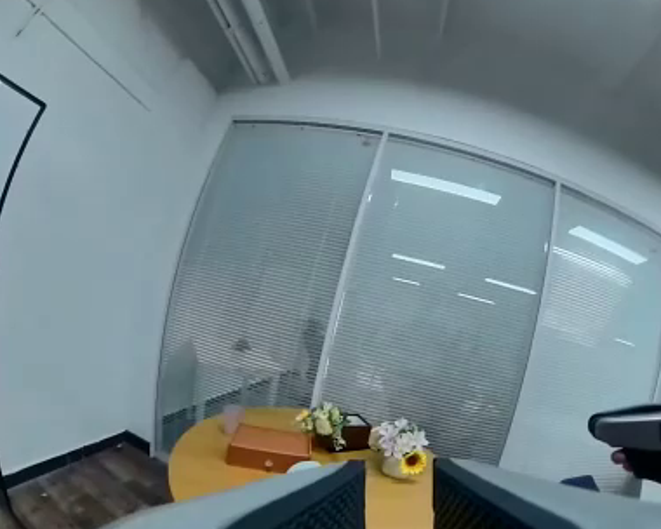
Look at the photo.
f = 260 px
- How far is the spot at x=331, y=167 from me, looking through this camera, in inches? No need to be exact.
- 66 inches.
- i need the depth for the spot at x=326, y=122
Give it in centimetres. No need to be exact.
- 175 centimetres.
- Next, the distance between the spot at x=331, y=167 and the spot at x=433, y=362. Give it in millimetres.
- 1311 millimetres.
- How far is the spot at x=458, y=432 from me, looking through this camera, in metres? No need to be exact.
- 1.10 metres.
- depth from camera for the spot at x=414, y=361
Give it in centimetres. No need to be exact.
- 127 centimetres.
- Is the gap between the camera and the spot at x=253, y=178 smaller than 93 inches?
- Yes.
